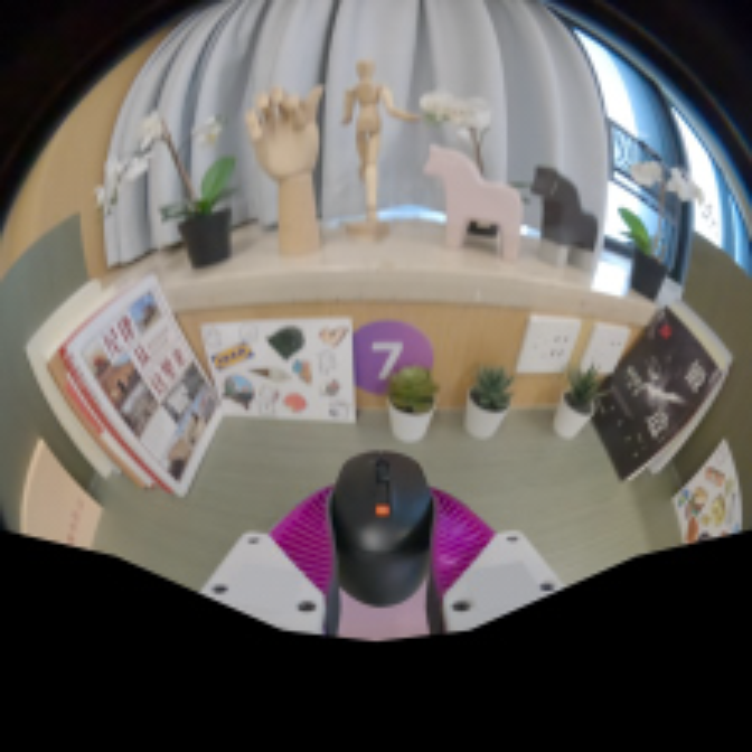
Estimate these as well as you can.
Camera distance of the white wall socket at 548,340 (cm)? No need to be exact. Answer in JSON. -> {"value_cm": 35}
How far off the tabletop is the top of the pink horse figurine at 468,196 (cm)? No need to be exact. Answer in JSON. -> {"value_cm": 35}
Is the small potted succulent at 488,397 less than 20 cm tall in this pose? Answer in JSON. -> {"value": true}
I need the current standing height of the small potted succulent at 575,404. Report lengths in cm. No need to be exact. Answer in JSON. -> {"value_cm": 10}
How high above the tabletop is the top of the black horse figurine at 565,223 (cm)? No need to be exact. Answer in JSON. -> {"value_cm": 35}
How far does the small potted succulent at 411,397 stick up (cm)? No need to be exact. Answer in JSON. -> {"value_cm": 9}
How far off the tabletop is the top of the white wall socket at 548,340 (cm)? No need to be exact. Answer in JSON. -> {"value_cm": 16}
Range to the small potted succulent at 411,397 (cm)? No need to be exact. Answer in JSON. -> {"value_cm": 36}
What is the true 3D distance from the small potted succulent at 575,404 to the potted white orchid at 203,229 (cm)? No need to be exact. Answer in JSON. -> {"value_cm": 59}
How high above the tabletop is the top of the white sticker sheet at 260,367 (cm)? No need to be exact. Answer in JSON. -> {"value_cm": 14}
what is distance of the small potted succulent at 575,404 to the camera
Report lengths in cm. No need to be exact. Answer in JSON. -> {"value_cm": 36}
